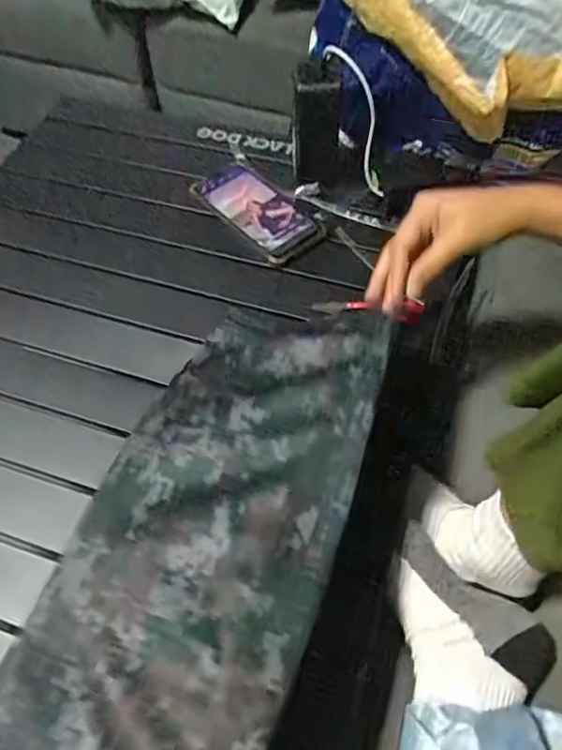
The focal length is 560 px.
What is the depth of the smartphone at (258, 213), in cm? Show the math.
Opposite edges: (217, 174), (305, 250)
True size across the line of sight ≈ 13.8 cm
Apparent size = √((305 − 217)² + (250 − 174)²) = 116 px
Depth = focal length × true size / apparent size = 560 × 13.8 / 116 = 66.6 cm
